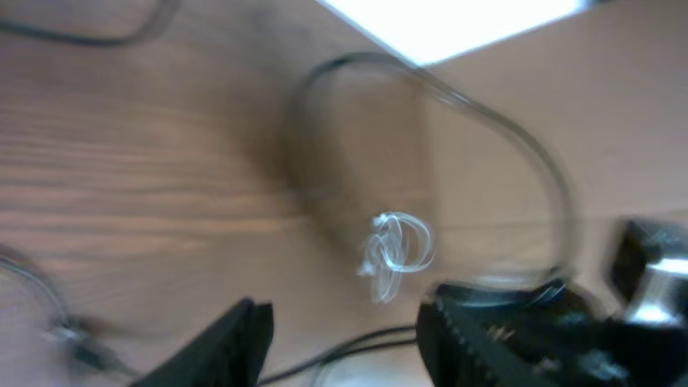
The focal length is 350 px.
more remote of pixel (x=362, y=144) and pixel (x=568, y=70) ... Pixel (x=568, y=70).
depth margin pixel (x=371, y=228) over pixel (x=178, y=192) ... 28.6 centimeters.
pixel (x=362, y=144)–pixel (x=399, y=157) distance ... 15.4 centimeters.
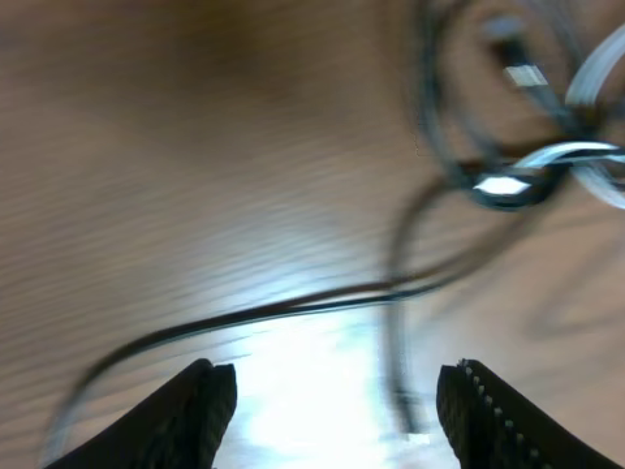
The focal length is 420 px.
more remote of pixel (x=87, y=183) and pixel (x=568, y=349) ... Pixel (x=568, y=349).
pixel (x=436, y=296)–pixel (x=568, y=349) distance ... 9.7 centimeters.
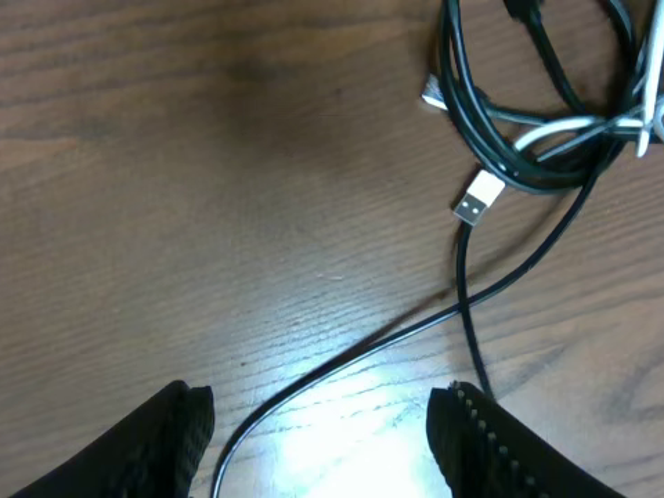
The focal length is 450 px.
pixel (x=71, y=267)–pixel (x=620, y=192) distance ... 28.4 centimeters.
